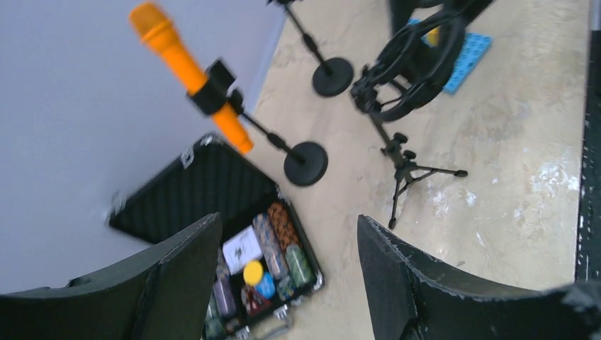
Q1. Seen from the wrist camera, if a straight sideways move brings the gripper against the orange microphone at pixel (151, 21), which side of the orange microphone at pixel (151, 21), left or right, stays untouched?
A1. left

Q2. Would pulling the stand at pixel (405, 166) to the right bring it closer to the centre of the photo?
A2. no

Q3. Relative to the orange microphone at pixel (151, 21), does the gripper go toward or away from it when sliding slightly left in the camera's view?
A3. toward

